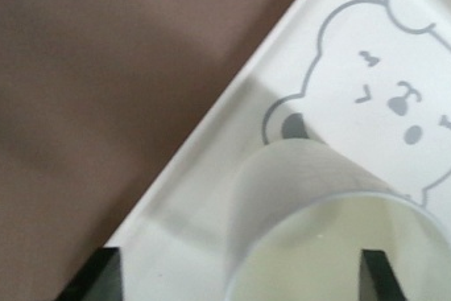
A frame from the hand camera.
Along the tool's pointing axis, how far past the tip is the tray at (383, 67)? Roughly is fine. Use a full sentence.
The tray at (383, 67) lies ahead of the gripper tips, along the gripper axis, by 6 centimeters.
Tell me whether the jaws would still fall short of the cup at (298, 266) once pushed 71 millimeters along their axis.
no
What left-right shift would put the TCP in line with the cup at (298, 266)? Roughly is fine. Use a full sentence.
Seen from the wrist camera, the cup at (298, 266) is offset from the fingertips by 2 centimeters right.
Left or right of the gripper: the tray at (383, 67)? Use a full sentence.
From the hand's current position, the tray at (383, 67) is to the right.
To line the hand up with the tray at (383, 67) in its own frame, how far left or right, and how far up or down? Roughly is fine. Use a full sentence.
To center the tray at (383, 67) on the tool axis, the gripper moves 6 centimeters right and 7 centimeters up.
